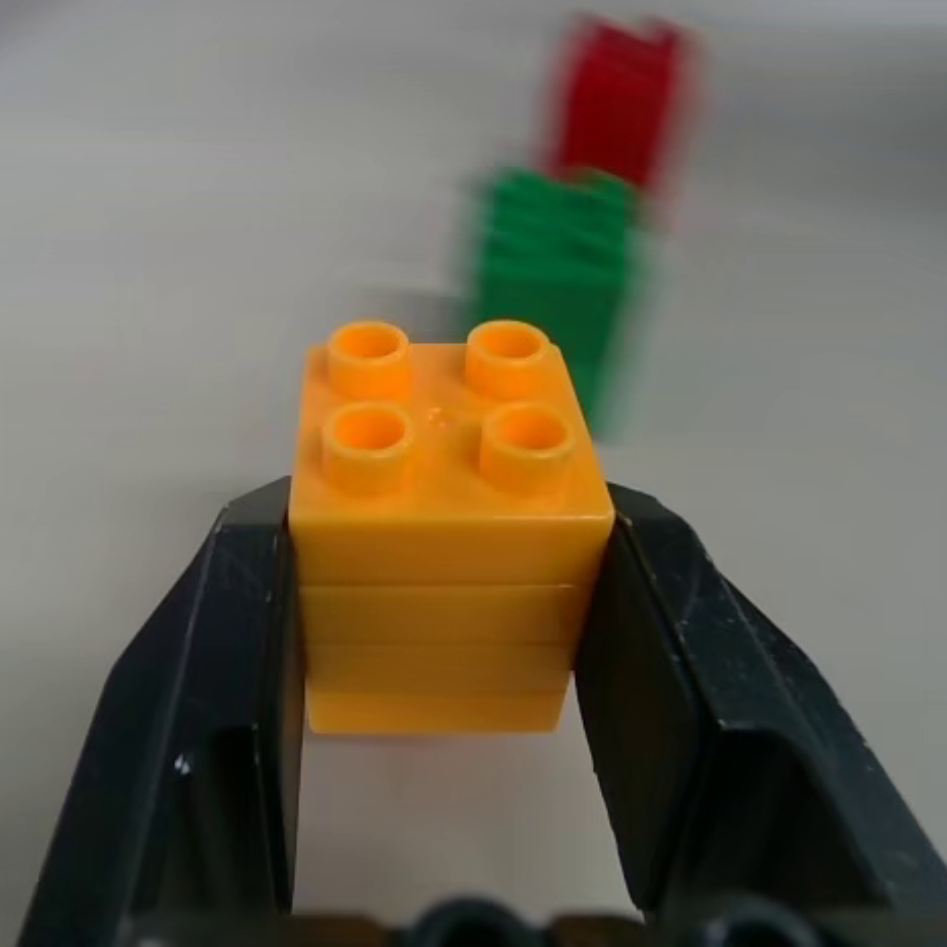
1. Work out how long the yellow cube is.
4.7 centimeters
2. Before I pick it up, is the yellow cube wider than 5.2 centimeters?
no
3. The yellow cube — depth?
7.7 centimeters
